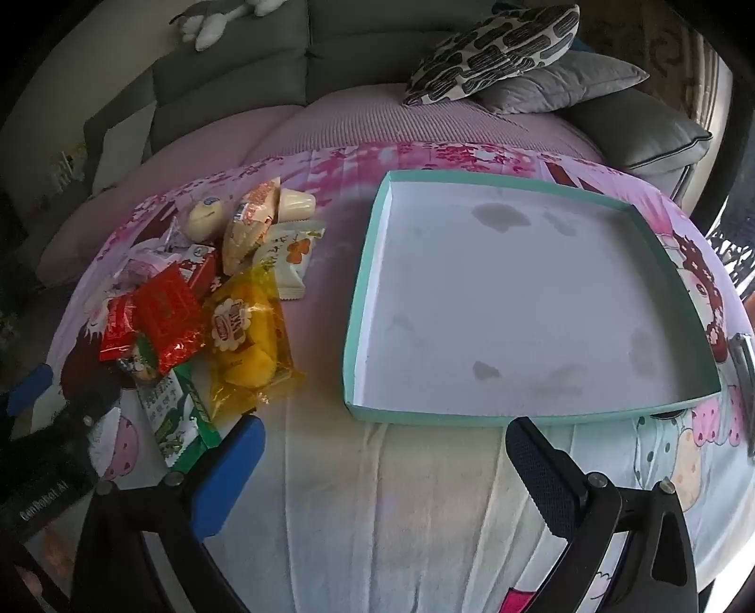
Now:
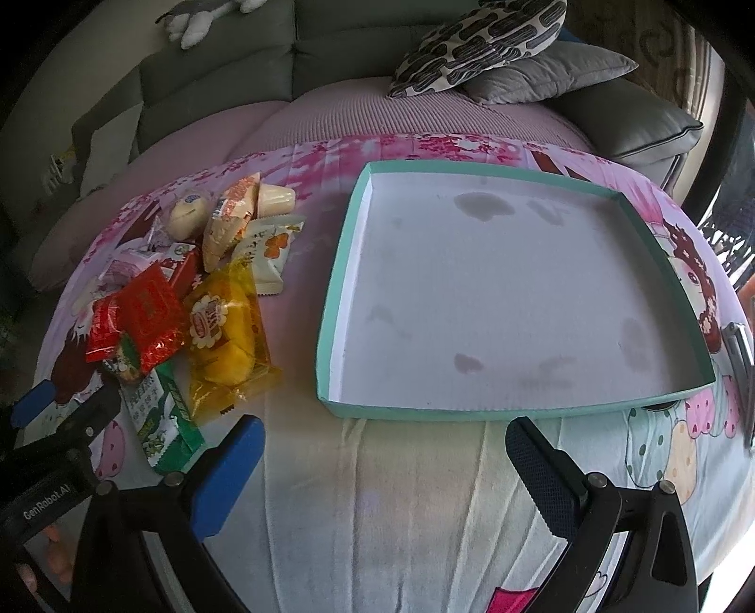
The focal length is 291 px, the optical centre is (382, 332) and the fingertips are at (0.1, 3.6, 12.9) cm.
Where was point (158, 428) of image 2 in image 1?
[177, 429]
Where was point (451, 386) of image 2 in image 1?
[469, 393]
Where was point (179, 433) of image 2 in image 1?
[198, 434]
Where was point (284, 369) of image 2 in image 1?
[308, 374]
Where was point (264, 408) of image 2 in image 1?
[286, 411]
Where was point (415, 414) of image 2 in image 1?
[435, 419]
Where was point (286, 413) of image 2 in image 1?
[308, 416]
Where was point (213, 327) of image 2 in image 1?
[237, 331]
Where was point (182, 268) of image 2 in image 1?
[201, 269]
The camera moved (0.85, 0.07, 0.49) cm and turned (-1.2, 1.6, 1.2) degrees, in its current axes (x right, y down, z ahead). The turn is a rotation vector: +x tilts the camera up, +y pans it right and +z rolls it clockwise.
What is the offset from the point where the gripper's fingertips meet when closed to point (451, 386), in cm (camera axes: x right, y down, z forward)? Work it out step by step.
Same point in image 1: (469, 393)
Lens distortion: too large to triangulate
Depth ~ 16.5 cm
Right of the camera = (x - centre x) * depth / focal length = (451 - 382) * 16.5 / 291 = 3.9 cm
Down from the camera = (y - centre y) * depth / focal length = (386 - 332) * 16.5 / 291 = 3.1 cm
Offset = (right, down, depth) - fingertips = (3.9, 3.1, 16.5) - (0.1, 3.6, 12.9) = (3.8, -0.5, 3.6) cm
Between the fingers? no
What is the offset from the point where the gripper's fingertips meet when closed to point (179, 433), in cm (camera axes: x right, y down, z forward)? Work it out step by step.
Same point in image 1: (198, 434)
Lens distortion: too large to triangulate
Depth ~ 14.5 cm
Right of the camera ~ -13.1 cm
Down from the camera ~ 6.5 cm
Offset = (right, down, depth) - fingertips = (-13.1, 6.5, 14.5) - (0.1, 3.6, 12.9) = (-13.2, 2.9, 1.6) cm
Between the fingers? no
